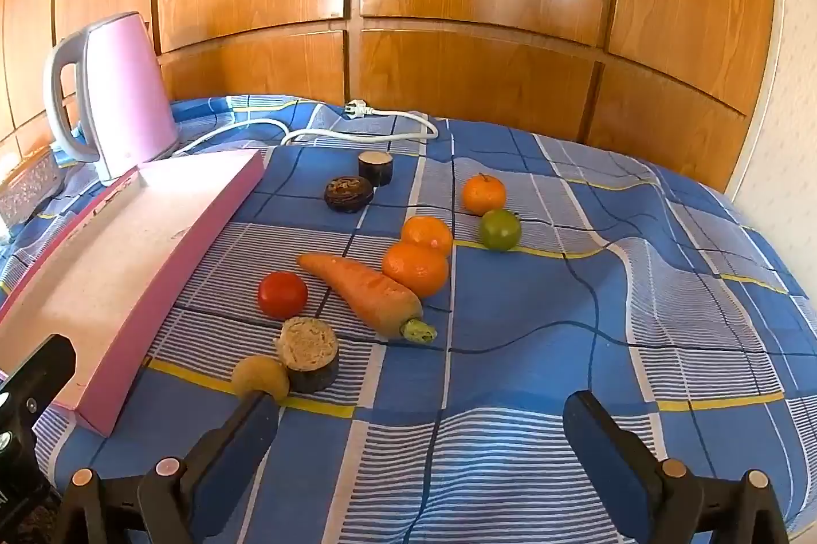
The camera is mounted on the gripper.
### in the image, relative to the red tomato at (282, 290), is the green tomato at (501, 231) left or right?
right

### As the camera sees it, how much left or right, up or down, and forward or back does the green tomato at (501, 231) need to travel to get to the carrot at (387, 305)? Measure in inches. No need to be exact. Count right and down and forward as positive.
-3, 2, -3

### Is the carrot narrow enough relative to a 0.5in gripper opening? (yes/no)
No.

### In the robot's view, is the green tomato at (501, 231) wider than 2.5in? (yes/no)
No.

